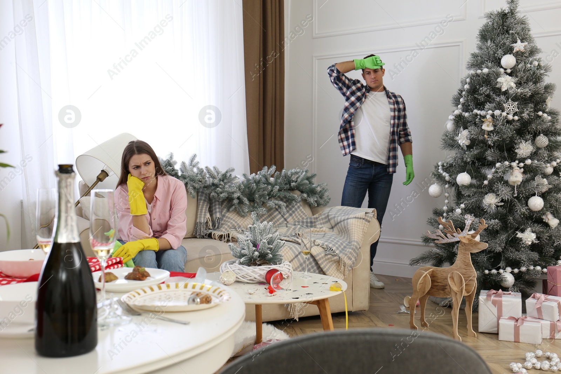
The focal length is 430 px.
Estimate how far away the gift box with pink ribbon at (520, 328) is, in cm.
211.1
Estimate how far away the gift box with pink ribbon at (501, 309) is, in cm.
221.3
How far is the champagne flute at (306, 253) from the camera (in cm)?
162.2
